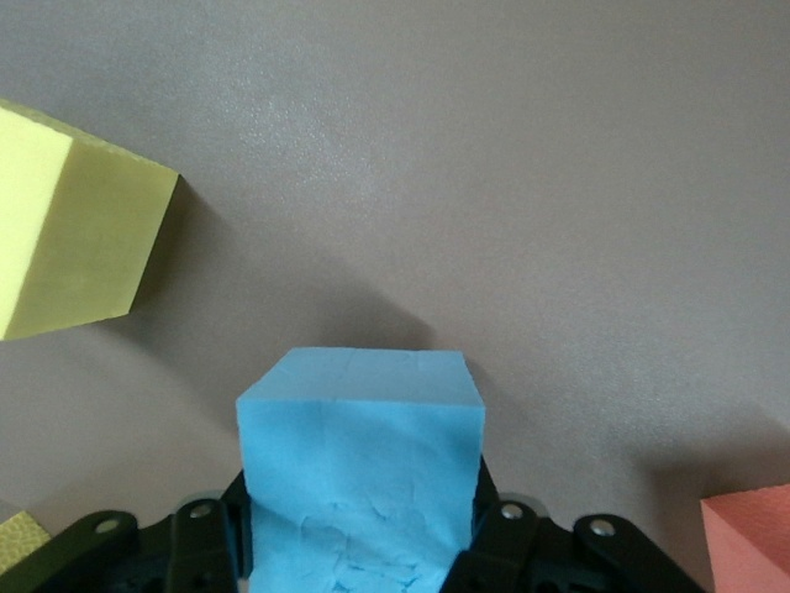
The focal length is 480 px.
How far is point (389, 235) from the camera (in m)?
0.188
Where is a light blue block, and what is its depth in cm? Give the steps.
Location: (363, 439)
Opposite edges: (245, 470), (478, 470)
Size in pixels = 478 - 245 = 233 px
True size: about 5.8 cm
Distance from the camera = focal length * true size / size in pixels = 480 * 5.8 / 233 = 11.9 cm
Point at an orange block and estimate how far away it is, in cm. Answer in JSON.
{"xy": [747, 524], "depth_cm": 17.6}
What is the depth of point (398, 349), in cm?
19.2
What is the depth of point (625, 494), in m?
0.196
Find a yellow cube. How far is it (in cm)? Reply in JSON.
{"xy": [83, 203], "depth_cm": 14.3}
